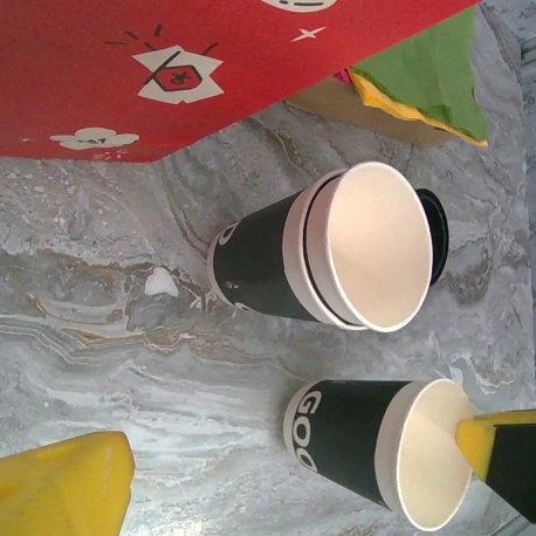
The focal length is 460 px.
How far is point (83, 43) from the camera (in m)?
0.13
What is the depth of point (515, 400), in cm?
63.5
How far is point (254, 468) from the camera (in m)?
0.33
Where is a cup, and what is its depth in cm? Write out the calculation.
Location: (379, 438)
Opposite edges: (378, 382), (378, 503)
Apparent span = 503 − 382 = 121 px
Actual span ≈ 7.1 cm
Distance from the camera = focal length × actual span ÷ apparent span = 460 × 7.1 ÷ 121 = 27.0 cm
